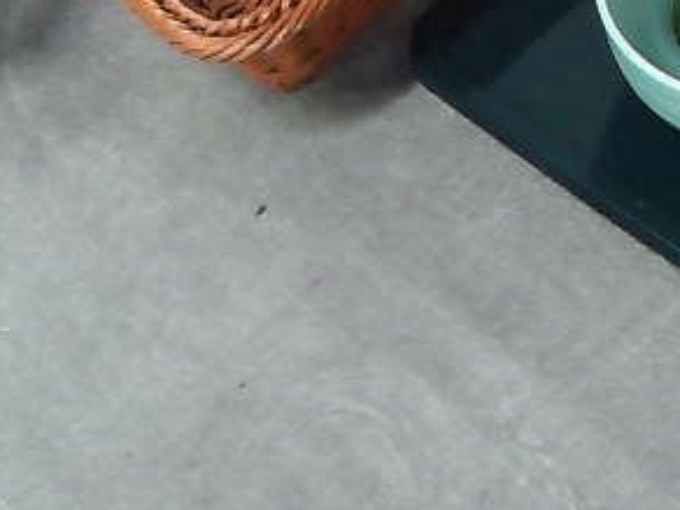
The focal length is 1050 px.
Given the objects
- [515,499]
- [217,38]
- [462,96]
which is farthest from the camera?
[462,96]

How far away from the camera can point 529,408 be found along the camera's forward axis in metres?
0.357

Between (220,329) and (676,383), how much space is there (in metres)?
0.168

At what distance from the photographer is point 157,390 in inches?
15.53

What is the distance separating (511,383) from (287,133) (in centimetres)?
14.9

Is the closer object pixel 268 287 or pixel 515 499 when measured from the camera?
pixel 515 499

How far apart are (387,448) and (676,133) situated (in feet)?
0.522

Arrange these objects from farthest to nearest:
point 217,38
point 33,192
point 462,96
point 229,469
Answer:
point 33,192 → point 462,96 → point 217,38 → point 229,469

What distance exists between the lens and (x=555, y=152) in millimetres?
404

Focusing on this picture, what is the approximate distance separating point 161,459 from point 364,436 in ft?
0.250

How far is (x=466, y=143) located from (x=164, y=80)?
144 mm

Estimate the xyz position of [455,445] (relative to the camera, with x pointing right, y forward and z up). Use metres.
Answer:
(0.040, 0.356, -0.066)

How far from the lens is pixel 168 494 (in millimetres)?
371

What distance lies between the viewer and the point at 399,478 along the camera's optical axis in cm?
35.4

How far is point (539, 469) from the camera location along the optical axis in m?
0.345

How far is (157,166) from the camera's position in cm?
45.2

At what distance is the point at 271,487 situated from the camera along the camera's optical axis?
0.363 meters

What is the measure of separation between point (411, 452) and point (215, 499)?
7.2 cm

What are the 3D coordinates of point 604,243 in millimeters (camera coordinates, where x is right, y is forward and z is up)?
(96, 384, 4)

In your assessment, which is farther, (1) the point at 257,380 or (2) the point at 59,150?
(2) the point at 59,150

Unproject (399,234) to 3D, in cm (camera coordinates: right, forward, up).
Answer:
(2.3, 40.6, 0.8)

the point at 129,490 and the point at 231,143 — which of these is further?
the point at 231,143

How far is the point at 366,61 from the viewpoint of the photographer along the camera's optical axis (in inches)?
17.87
